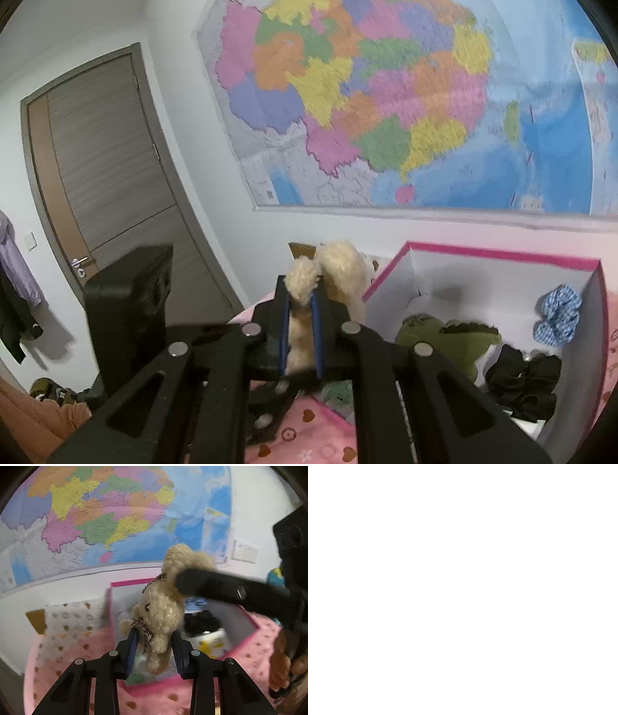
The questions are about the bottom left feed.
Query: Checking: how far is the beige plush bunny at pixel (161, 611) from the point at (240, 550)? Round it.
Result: Roughly 0.50m in a straight line.
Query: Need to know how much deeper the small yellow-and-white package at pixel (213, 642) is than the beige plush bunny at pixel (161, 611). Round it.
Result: 0.15m behind.
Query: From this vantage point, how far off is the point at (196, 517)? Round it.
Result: Close to 0.26m.
